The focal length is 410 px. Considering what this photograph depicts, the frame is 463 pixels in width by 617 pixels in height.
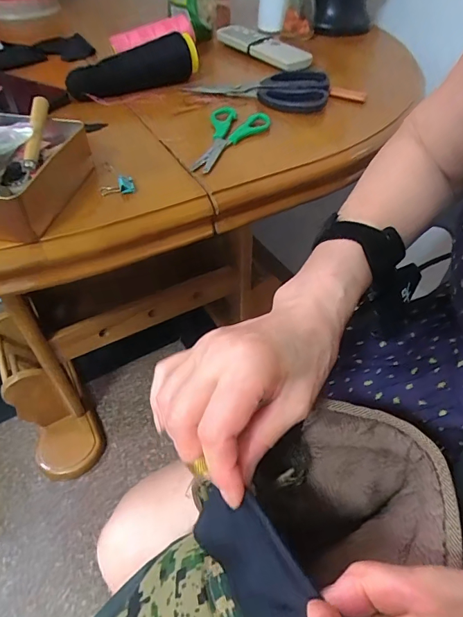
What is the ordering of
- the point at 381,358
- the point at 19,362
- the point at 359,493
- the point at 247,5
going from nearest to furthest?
the point at 359,493
the point at 381,358
the point at 247,5
the point at 19,362

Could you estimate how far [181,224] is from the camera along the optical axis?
35.8 centimetres

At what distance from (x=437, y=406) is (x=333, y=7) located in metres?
0.625

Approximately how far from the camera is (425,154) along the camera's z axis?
33.0 cm

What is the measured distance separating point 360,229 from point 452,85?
0.384 ft

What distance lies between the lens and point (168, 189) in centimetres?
39.9

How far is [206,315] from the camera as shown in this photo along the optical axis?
3.924ft

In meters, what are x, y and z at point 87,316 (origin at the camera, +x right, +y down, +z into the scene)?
(-0.288, 0.016, 0.823)

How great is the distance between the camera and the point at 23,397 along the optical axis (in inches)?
34.11

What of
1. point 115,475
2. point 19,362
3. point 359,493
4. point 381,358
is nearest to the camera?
point 359,493

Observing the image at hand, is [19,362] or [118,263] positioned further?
[19,362]

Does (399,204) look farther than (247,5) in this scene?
No

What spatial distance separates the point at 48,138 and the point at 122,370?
2.569 ft

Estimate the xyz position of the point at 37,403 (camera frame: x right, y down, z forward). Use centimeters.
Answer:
(-42.5, 20.7, 89.8)

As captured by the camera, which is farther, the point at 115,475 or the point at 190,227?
the point at 115,475

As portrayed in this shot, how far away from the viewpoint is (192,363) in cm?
25.0

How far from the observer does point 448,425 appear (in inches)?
11.62

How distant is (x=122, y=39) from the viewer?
0.513m

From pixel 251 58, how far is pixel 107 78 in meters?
0.210

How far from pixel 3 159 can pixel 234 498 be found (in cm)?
31.1

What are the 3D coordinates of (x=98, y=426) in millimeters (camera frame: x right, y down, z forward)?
(-318, 283, 985)

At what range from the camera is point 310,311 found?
275 millimetres

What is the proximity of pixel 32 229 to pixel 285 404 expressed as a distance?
0.743 ft
